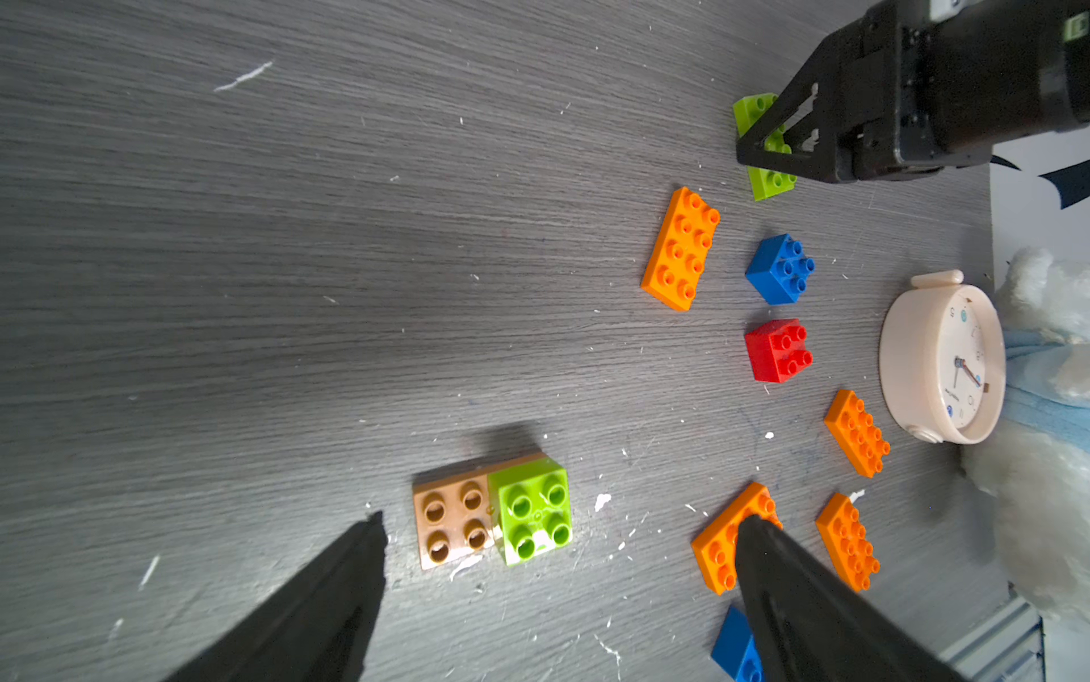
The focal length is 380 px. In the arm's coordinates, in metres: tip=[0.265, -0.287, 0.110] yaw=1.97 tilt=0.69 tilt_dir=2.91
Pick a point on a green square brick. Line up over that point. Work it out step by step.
Green square brick: pixel (532, 512)
Where the gripper would land: (465, 456)
Error right in the picture ≈ 0.022 m
Error up in the picture ≈ -0.018 m
Picture right, in the arm's axes = (cos(yaw), sin(yaw)) = (cos(1.97), sin(1.97)) = (-0.389, 0.921)
Picture up, in the arm's axes = (-sin(yaw), cos(yaw)) = (-0.921, -0.389)
Move = error right * picture right + error up * picture up = 0.022 * (-0.389, 0.921) + (-0.018) * (-0.921, -0.389) = (0.008, 0.027) m
Target = tip + move = (0.265, -0.287) + (0.008, 0.027) = (0.273, -0.260) m
Distance to move = sqrt(0.008^2 + 0.027^2) = 0.028 m
Lined up before moving (within 0.02 m)? 0.028 >= 0.02, so no
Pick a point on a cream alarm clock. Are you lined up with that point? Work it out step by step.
Cream alarm clock: pixel (944, 360)
Where the gripper would land: (465, 456)
Error right in the picture ≈ 0.381 m
Error up in the picture ≈ 0.041 m
Picture right, in the arm's axes = (cos(yaw), sin(yaw)) = (cos(1.97), sin(1.97)) = (-0.389, 0.921)
Picture up, in the arm's axes = (-sin(yaw), cos(yaw)) = (-0.921, -0.389)
Move = error right * picture right + error up * picture up = 0.381 * (-0.389, 0.921) + 0.041 * (-0.921, -0.389) = (-0.186, 0.335) m
Target = tip + move = (0.265, -0.287) + (-0.186, 0.335) = (0.079, 0.048) m
Distance to move = sqrt((-0.186)^2 + 0.335^2) = 0.383 m
Lined up (within 0.02 m)? 0.383 >= 0.02, so no
